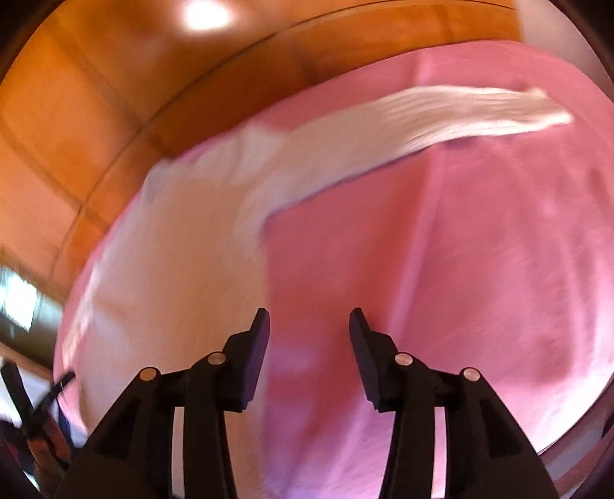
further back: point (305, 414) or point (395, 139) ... point (395, 139)
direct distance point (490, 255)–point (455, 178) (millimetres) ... 70
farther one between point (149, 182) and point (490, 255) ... point (149, 182)
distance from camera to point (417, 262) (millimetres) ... 136
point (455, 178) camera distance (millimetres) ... 153
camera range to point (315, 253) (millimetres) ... 173
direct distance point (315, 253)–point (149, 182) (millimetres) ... 384
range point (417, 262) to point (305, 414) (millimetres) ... 117
